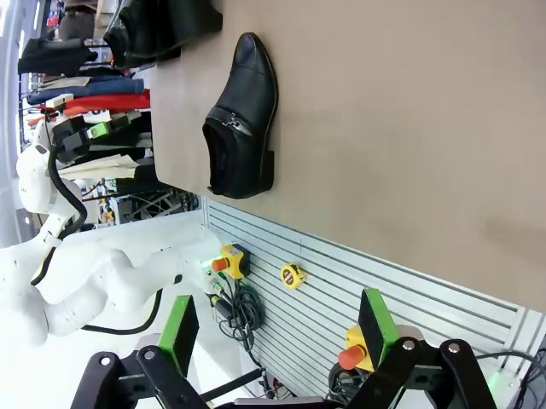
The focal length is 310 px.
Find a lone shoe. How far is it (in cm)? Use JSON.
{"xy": [244, 118], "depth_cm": 44.8}
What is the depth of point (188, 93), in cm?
72.2
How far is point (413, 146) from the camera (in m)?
0.305
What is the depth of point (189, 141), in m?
0.760
